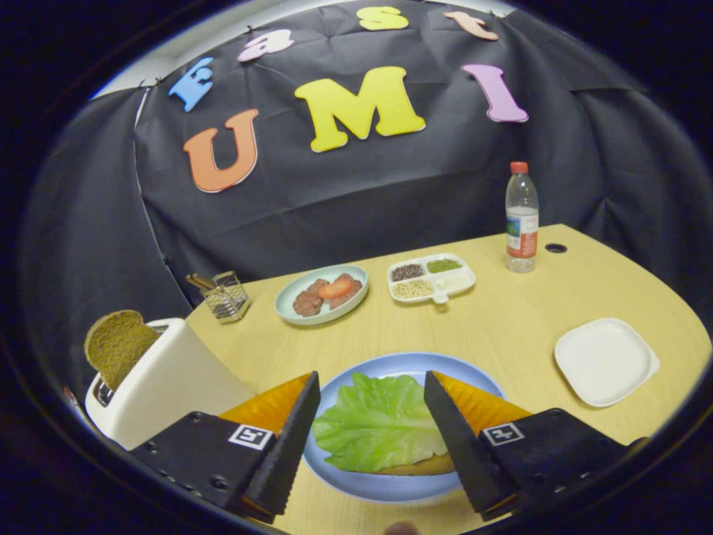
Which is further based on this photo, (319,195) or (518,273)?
(319,195)

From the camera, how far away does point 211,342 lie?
455 mm

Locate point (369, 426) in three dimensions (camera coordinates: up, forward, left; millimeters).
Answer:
(-177, 182, -8)

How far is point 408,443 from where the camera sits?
15.2 cm

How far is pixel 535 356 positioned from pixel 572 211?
2.622 ft

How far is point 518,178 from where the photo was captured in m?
0.315

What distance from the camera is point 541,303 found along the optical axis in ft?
0.946

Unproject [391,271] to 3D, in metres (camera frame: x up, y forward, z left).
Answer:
(-0.010, 0.528, -0.076)

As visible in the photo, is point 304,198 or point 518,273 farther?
point 304,198

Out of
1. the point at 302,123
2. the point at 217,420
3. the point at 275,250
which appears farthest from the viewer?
the point at 275,250

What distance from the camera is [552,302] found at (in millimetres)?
277

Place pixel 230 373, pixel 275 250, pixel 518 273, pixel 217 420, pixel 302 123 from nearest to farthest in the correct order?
pixel 217 420
pixel 230 373
pixel 518 273
pixel 302 123
pixel 275 250

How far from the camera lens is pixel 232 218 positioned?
29.81 inches

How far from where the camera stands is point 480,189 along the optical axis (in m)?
0.649

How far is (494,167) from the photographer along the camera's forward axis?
1.987 ft

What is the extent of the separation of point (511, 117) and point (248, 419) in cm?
94.8

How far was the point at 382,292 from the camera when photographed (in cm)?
48.2

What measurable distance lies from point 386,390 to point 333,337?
170 millimetres

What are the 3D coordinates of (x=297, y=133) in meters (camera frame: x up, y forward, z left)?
(0.490, 0.633, 0.200)

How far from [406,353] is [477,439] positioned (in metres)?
0.201
